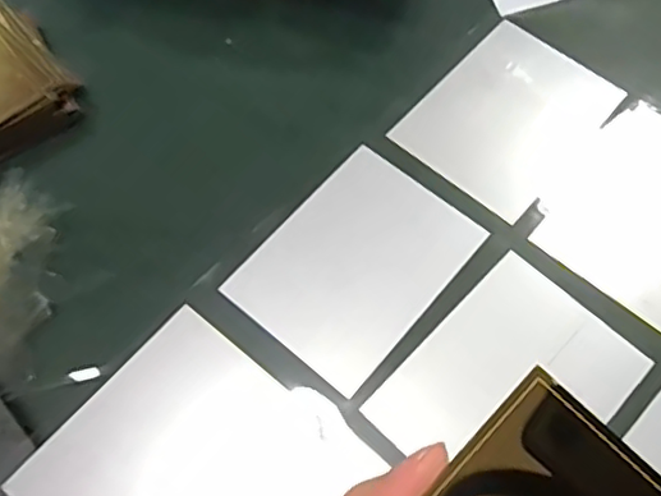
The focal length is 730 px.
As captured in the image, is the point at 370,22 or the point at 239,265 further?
the point at 370,22

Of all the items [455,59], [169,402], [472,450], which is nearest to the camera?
[472,450]

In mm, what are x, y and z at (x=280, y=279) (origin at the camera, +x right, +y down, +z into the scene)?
(-23, 15, 355)

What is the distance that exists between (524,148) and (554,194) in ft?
0.095

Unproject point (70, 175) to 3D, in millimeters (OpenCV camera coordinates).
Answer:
(-124, -35, 374)

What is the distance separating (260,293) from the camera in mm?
351

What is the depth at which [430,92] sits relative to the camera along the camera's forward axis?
37.5cm

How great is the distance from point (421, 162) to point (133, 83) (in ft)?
0.515

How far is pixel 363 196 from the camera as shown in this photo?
14.45 inches

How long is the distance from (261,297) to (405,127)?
0.111 meters

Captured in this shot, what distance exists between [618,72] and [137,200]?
0.827 ft

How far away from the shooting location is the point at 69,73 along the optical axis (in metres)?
0.400

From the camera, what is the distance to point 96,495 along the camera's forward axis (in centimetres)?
32.6

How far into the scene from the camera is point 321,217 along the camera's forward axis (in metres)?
0.360

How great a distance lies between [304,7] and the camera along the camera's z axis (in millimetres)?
404

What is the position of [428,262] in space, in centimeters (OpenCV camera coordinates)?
(5.1, 0.7, 37.2)

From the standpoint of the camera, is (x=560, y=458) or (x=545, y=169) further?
(x=560, y=458)

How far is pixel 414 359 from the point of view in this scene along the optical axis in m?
0.318

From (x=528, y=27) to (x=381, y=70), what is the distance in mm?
86

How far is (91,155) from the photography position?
1.248 ft

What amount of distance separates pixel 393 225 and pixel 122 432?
15.4cm

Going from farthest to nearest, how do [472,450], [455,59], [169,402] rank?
[455,59]
[169,402]
[472,450]

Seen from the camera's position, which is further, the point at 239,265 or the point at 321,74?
the point at 321,74
